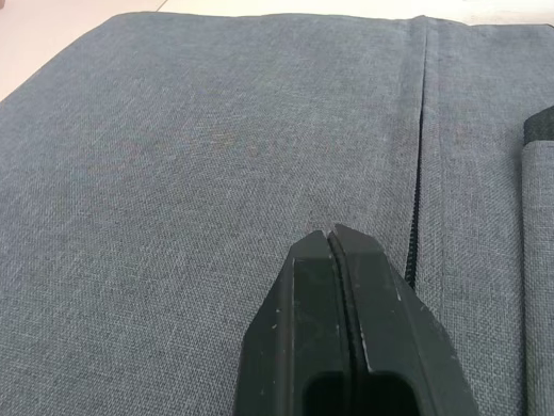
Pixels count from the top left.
proximity winner the spot at pixel (364, 86) vs the spot at pixel (517, 230): The spot at pixel (517, 230).
proximity winner the spot at pixel (446, 269) vs the spot at pixel (6, 153): The spot at pixel (446, 269).
proximity winner the spot at pixel (499, 86) vs the spot at pixel (500, 292): The spot at pixel (500, 292).
depth of the spot at pixel (151, 139): 138 mm.
distance between the spot at pixel (151, 139) and the spot at pixel (517, 230): 110 mm.
distance the spot at pixel (364, 86) to the spot at pixel (500, 292): 90 mm.
range the spot at pixel (6, 153) to the spot at pixel (499, 86): 175 mm.
